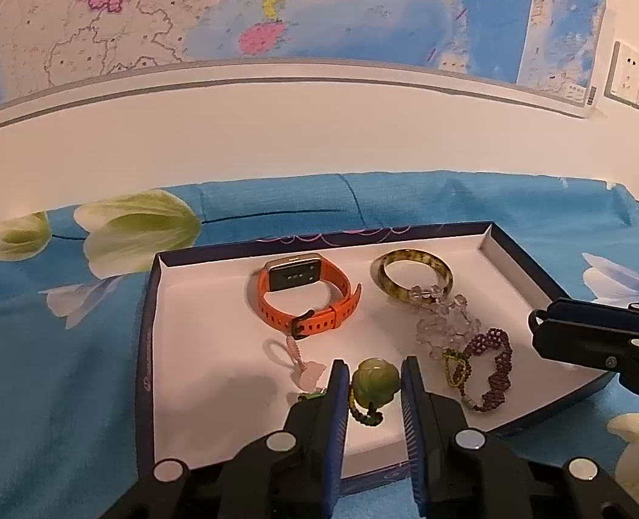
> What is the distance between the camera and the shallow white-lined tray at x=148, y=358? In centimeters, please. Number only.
19.3
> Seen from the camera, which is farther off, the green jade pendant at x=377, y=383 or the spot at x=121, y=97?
spot at x=121, y=97
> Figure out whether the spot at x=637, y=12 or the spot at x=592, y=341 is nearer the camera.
spot at x=592, y=341
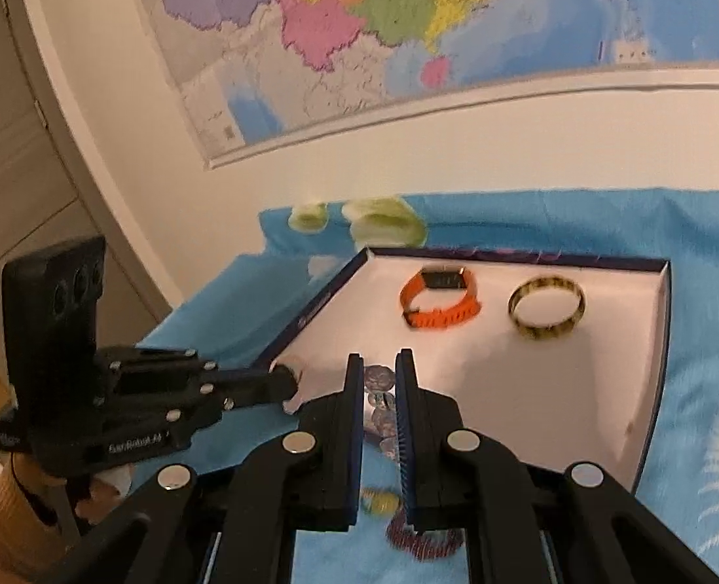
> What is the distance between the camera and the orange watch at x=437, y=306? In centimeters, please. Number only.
34.3
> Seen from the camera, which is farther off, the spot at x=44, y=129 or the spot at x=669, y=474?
spot at x=44, y=129
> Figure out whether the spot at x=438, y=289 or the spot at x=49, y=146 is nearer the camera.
spot at x=438, y=289
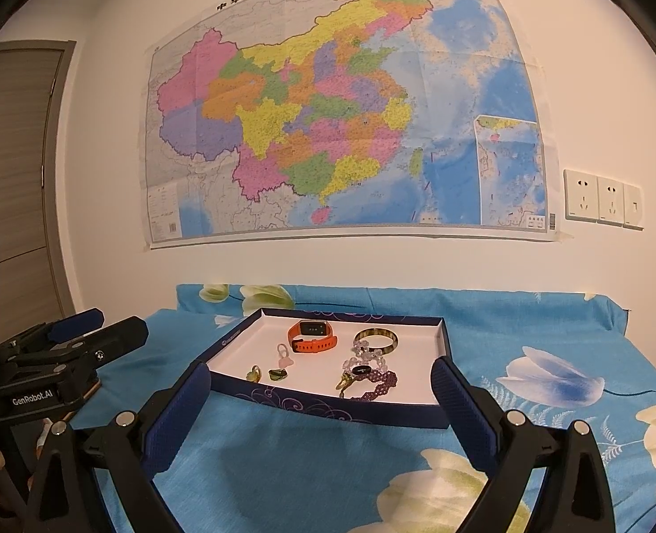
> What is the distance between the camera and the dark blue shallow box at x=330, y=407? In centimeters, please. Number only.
23.2
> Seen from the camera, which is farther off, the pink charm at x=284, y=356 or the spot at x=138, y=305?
spot at x=138, y=305
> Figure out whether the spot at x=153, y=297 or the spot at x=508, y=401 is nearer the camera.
spot at x=508, y=401
